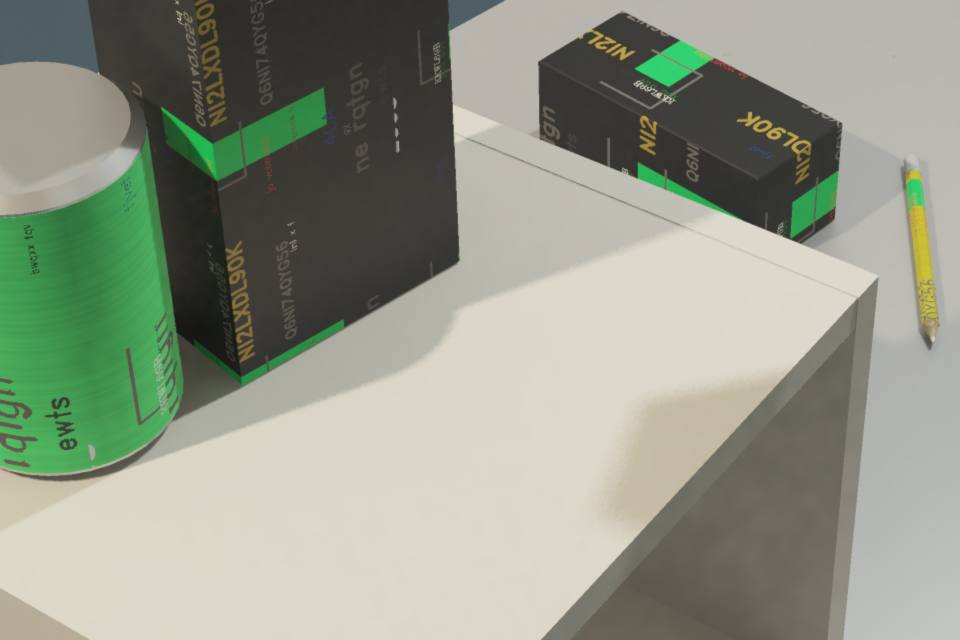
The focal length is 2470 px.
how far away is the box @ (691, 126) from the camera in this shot 1146 mm
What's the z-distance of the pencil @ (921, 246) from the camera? 1155 mm
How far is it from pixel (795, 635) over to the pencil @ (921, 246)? 279 mm
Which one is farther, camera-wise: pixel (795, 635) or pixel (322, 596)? pixel (795, 635)
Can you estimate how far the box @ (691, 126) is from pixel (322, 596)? 477 mm
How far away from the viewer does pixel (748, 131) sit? 1142 mm
